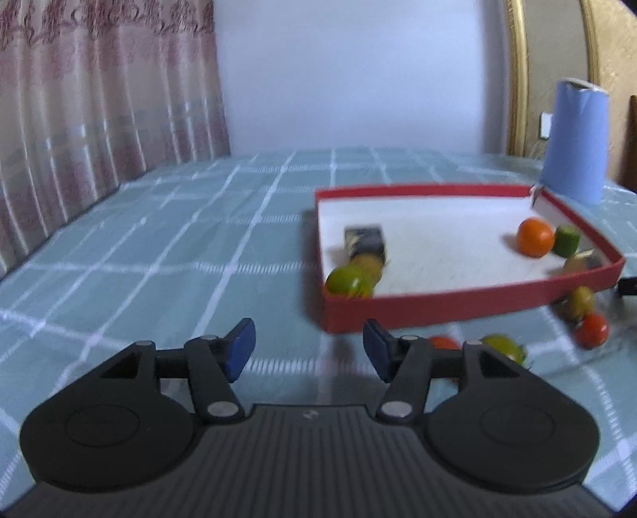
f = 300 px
Depth-wise, how much farther is the surface at <426, 202> than the surface at <305, 297>? No need to be exact. Write numbers in words. Answer: One hundred ten millimetres
Depth-wise, how much farther is the surface at <147, 68> than the surface at <208, 240>? No need to be exact. Write numbers in words. Answer: Four hundred eighty-nine millimetres
Depth-wise, how much farther is the surface at <107, 267> than the surface at <112, 334>? No need to be exact. Write numbers in words. Answer: Ninety millimetres
For the log: distance between the surface at <107, 267> and the surface at <208, 240>? No need to be exact. Write numbers in words. Answer: One hundred twenty-five millimetres
What is the true 3D distance from the surface at <397, 62> to the surface at <112, 334>? No need to be exact. Write numbers in words. Answer: One thousand one hundred seventy-six millimetres
How far is the surface at <397, 62> from me, looking through this camera? No need to be exact. Write numbers in words. Answer: Nine hundred twenty-two millimetres
For the log: distance between the surface at <426, 202> and the surface at <305, 297>? No need to be exact. Write numbers in words. Answer: Two hundred four millimetres
